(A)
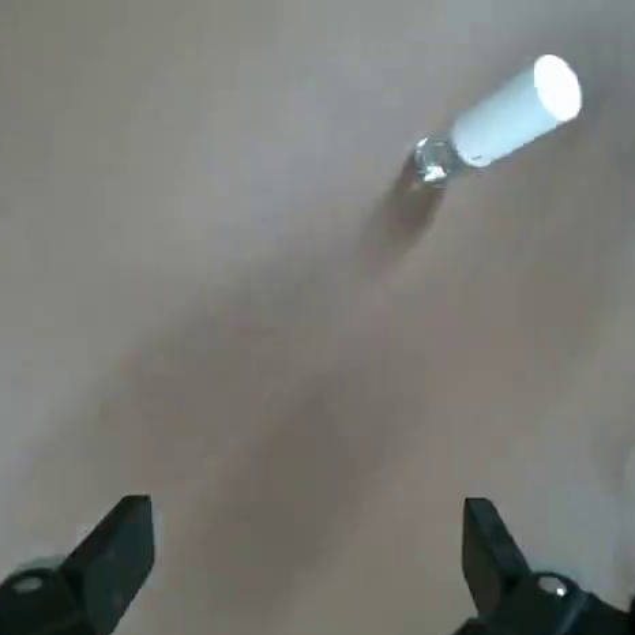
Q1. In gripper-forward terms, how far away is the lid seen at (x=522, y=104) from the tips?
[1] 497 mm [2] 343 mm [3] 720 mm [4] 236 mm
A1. 2

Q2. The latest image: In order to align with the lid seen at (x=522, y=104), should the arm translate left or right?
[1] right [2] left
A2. 1

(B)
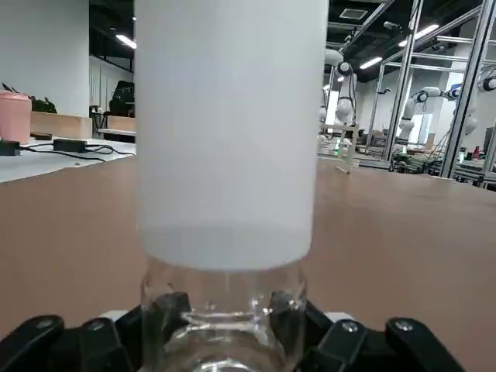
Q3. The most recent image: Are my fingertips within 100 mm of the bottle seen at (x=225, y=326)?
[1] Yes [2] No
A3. 1

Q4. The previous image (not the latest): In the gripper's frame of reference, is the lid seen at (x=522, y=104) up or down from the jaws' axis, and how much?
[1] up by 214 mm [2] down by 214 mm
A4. 1

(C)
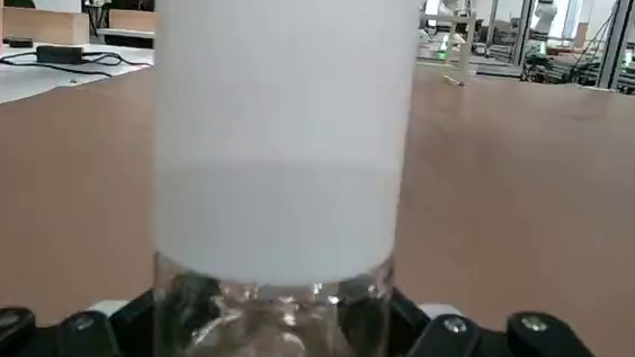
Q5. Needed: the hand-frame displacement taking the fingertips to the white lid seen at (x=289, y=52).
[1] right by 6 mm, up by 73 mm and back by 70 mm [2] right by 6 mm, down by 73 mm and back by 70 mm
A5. 1

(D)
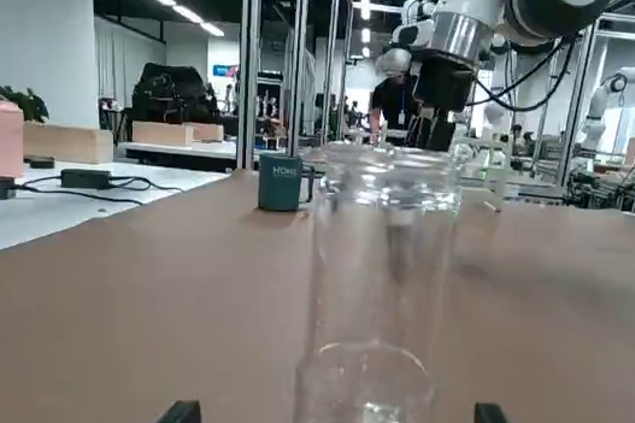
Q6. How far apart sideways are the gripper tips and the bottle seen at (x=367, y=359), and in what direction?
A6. right by 8 mm

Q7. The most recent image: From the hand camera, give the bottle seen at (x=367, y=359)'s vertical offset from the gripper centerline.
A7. up by 12 mm

